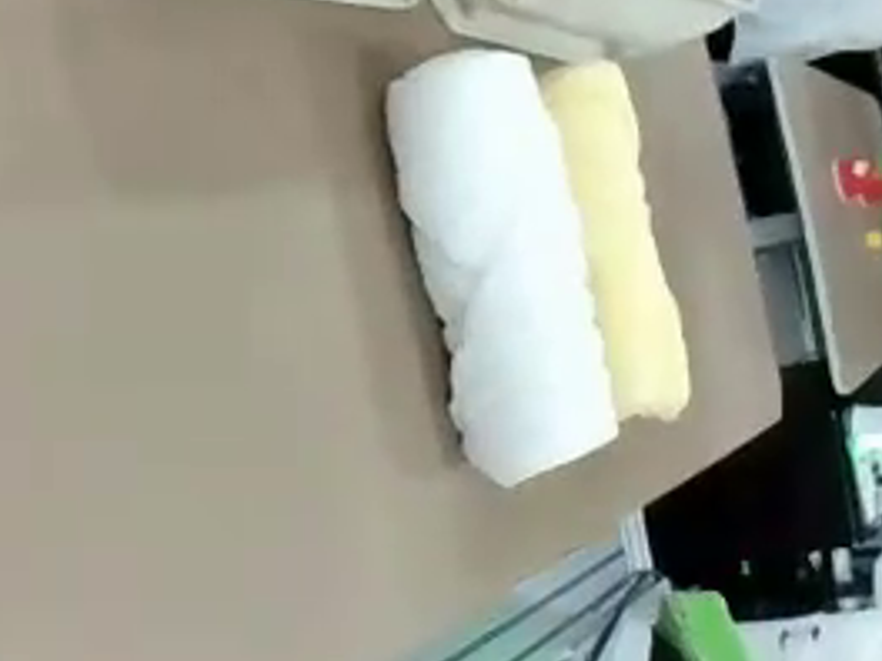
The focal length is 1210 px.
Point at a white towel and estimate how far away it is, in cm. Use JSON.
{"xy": [499, 265], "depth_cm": 57.2}
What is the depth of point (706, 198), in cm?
104.8
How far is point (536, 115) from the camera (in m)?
0.602
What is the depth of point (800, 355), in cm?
198.6
